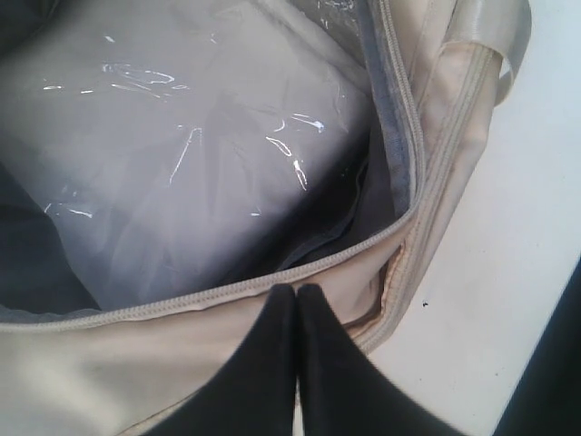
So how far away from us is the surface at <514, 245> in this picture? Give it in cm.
31.2

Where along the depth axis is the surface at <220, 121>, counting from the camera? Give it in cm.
28.9

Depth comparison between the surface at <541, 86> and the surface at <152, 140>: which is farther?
surface at <541, 86>

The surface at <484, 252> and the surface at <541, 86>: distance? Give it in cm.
13.6

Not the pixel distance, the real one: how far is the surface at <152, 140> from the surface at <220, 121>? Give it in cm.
4.5

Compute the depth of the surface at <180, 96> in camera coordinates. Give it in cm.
29.2

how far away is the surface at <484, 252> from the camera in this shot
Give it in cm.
31.1

